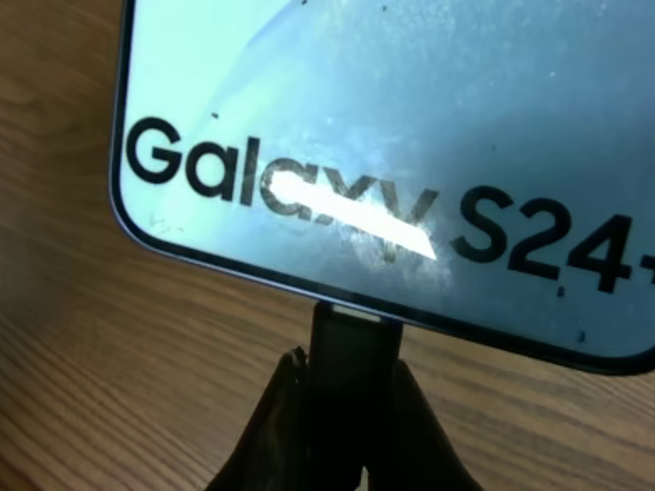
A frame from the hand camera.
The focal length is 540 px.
Quick one: fingertip distance to the phone seen at x=446, y=74? Tell me briefly.
Answer: 59 millimeters away.
